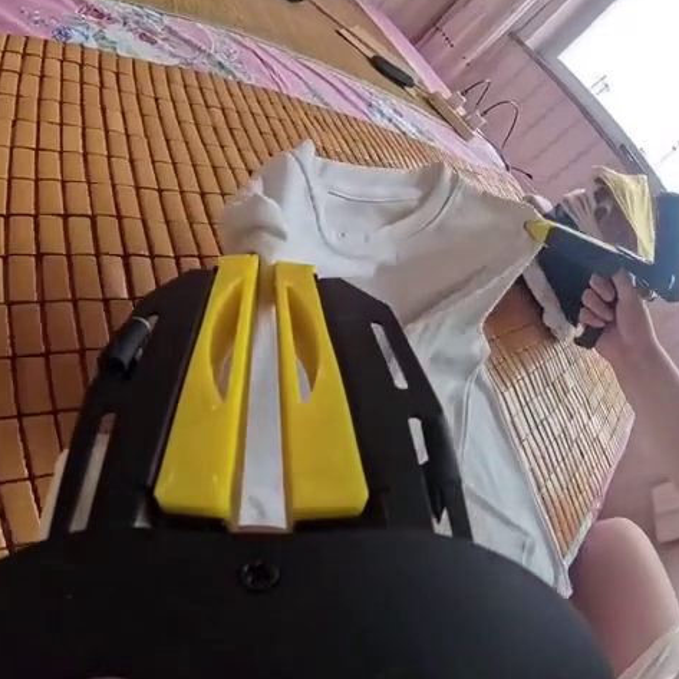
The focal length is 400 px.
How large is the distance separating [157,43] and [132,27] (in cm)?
5.1

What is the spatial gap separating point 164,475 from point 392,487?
0.04 meters

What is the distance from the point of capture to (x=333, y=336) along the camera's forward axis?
9.5 cm

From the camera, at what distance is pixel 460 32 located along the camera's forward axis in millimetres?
1670

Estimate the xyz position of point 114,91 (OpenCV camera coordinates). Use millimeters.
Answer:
(-270, -294, 373)

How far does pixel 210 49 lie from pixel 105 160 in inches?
14.95

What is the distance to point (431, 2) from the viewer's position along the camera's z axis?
1.67 metres

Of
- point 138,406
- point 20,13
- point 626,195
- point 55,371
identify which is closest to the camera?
point 138,406

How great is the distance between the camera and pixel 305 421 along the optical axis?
0.258 ft

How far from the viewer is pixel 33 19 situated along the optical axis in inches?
12.58

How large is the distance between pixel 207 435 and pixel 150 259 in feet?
1.01

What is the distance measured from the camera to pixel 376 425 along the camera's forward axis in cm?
8.0

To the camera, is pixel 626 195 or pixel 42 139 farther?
pixel 626 195

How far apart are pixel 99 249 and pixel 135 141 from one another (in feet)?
0.52

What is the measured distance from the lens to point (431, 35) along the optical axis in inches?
71.51

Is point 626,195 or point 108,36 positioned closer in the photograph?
point 108,36

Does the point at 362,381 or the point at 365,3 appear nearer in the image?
the point at 362,381

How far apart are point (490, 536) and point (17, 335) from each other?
53.0 centimetres

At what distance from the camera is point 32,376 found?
0.752 feet

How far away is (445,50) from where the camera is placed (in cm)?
174.7

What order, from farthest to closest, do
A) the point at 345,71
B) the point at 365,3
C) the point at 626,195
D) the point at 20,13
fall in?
the point at 365,3 → the point at 345,71 → the point at 626,195 → the point at 20,13

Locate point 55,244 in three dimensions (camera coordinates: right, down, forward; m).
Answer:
(-0.232, -0.070, 0.270)

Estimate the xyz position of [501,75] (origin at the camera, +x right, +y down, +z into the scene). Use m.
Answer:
(0.934, -1.348, 1.786)
